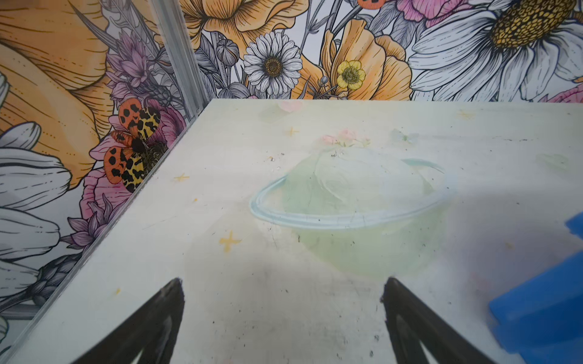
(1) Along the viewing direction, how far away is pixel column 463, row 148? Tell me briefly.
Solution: 319 mm or so.
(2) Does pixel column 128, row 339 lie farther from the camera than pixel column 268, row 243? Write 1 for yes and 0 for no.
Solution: 0
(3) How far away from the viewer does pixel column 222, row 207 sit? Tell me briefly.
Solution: About 264 mm from the camera.
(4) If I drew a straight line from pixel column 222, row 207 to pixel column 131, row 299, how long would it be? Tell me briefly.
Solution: approx 120 mm
